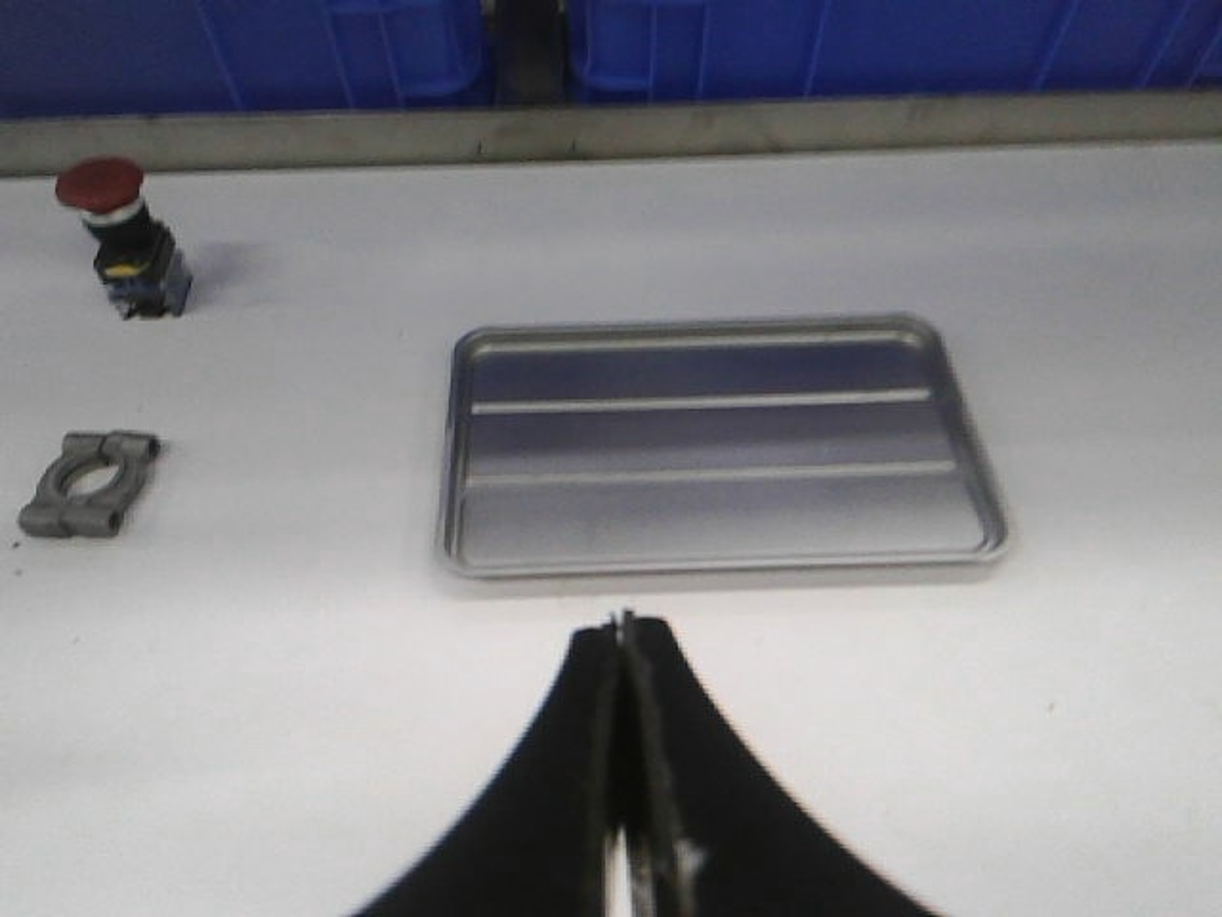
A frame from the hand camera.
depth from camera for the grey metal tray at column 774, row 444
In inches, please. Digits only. 16.7
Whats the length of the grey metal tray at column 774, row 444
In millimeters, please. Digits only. 236
